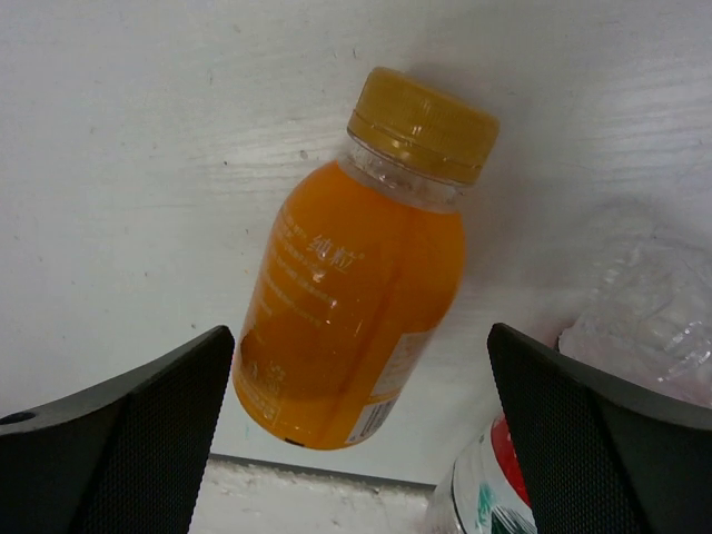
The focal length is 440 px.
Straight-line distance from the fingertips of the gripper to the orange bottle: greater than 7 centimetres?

No.

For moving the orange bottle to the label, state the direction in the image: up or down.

Down.

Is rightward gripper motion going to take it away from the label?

No.

